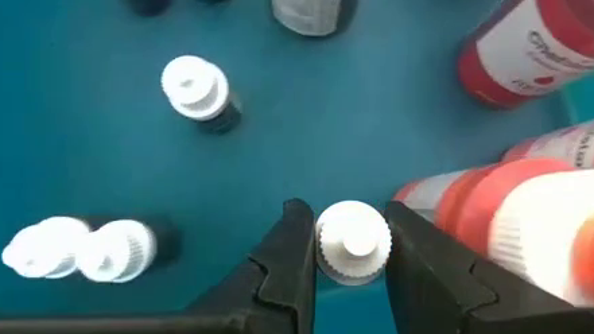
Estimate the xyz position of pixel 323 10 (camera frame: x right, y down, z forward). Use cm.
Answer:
(0.9, -5.0, 13.8)

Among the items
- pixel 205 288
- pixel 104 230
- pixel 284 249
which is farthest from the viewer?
pixel 205 288

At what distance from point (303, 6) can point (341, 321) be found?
0.354ft

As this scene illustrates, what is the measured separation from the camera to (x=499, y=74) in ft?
0.440

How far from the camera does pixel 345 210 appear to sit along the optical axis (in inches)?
3.65

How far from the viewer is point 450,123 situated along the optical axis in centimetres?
16.3

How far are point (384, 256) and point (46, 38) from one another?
15.6 cm

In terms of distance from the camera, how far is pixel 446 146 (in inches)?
6.39

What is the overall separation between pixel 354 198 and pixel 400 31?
2.64 inches

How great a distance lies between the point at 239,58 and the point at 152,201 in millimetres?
63

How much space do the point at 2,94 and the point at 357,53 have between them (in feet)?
0.450

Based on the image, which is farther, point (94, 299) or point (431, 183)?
point (94, 299)

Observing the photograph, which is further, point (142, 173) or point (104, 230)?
point (142, 173)

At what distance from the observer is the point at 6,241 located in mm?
162

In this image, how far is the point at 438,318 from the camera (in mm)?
70

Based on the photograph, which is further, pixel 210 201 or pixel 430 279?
pixel 210 201

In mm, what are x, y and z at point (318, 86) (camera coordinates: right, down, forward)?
(8, -31, 166)

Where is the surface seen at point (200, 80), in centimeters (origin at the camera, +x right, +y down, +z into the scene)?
(-2.7, -2.5, 12.4)

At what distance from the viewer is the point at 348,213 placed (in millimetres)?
92

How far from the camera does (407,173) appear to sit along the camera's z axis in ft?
0.530

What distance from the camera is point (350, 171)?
16.2cm

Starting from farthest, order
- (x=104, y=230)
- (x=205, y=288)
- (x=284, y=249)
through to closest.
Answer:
1. (x=205, y=288)
2. (x=104, y=230)
3. (x=284, y=249)

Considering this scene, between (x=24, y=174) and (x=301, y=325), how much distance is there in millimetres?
144
